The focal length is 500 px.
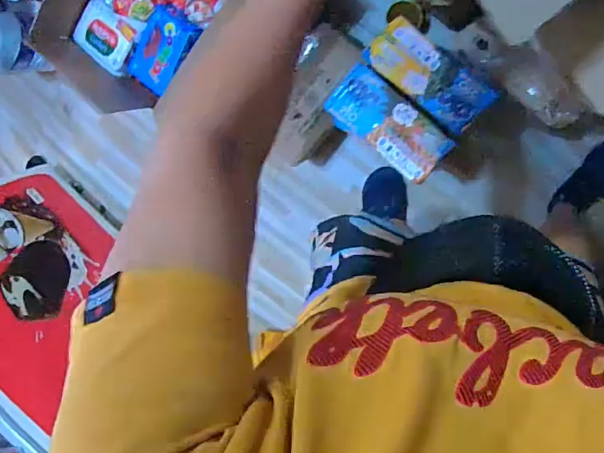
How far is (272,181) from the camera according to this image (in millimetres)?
1323

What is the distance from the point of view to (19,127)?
4.952ft

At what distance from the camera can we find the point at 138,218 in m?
0.248

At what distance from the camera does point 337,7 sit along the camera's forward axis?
3.576ft

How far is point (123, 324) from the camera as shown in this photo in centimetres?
19.4

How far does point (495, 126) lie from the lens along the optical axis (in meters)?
1.137

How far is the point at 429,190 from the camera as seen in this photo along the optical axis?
1212 millimetres

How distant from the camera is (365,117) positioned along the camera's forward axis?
87.8cm
